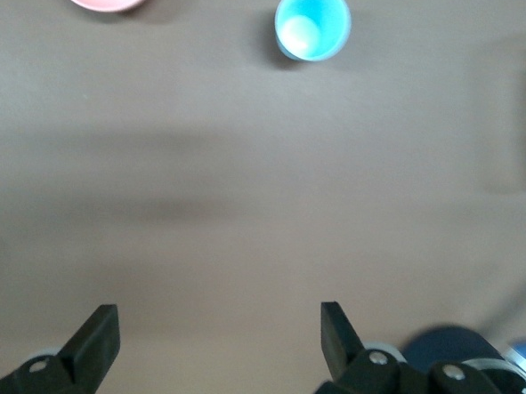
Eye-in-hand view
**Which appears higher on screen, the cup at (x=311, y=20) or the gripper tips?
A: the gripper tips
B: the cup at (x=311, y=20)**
B

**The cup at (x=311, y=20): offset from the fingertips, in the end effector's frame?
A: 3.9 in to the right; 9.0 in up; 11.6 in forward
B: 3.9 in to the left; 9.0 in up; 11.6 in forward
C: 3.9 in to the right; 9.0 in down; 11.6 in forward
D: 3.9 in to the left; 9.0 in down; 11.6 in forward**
A

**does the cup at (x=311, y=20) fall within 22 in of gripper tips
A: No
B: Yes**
B

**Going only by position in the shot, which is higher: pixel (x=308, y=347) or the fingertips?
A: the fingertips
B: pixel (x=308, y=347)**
A

